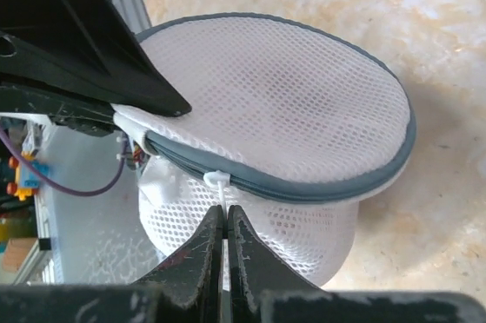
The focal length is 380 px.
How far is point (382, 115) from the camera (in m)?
0.193
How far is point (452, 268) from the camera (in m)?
0.248
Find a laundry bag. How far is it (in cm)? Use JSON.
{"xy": [295, 134], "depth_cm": 17.2}
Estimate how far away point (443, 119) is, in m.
0.260
